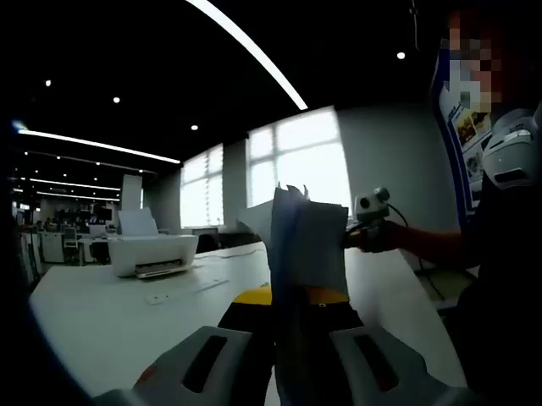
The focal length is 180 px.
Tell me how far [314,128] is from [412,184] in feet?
5.665

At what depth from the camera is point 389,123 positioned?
2.098m

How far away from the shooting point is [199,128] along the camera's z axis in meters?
3.243

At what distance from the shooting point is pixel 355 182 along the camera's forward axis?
230.9cm

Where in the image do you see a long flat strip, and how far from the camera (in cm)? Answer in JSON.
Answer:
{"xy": [185, 290], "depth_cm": 41.4}

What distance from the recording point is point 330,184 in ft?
8.177

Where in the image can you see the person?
[500, 254]

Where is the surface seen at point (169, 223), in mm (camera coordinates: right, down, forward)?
(-3324, 574, 4309)

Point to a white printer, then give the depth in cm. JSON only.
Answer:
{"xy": [152, 250], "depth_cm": 55.2}

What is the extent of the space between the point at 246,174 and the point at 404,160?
8.473ft

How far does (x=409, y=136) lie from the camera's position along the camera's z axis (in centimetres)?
195.0

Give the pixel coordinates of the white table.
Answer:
(102, 320)

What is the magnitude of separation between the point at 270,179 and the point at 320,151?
37.18 inches

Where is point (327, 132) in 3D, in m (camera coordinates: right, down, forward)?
(0.643, -1.109, 2.575)

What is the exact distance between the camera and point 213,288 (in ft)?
1.484

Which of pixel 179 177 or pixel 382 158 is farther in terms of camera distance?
pixel 179 177

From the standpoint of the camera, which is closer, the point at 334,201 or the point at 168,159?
the point at 334,201

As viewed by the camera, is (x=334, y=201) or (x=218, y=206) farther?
(x=218, y=206)

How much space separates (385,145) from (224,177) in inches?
114.65

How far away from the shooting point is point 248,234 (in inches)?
98.59

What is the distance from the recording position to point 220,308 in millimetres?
331
